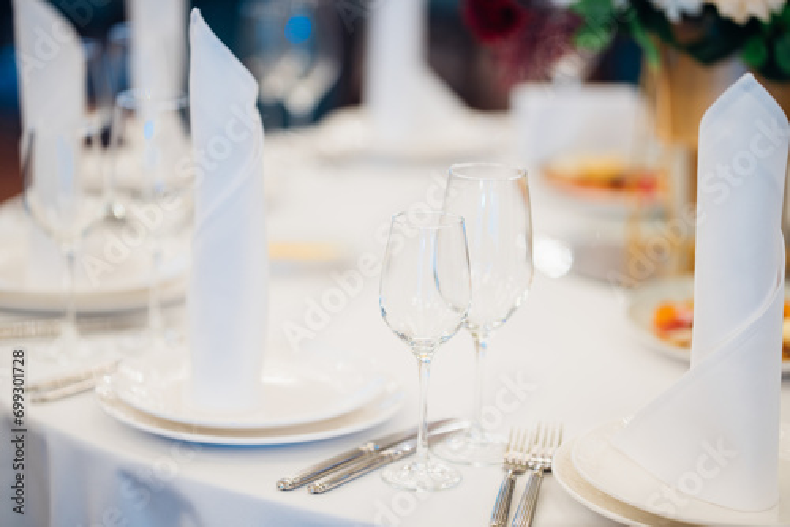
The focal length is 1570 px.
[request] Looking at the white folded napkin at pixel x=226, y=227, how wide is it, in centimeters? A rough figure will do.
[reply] 6
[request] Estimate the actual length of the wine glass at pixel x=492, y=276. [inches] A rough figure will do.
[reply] 9
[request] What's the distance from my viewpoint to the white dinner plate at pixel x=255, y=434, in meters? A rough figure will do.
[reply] 1.25
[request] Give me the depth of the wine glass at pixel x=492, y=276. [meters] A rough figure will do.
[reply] 1.25
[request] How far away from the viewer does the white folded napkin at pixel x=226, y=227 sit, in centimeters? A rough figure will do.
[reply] 126
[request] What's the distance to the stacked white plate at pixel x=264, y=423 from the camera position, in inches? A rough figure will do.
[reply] 49
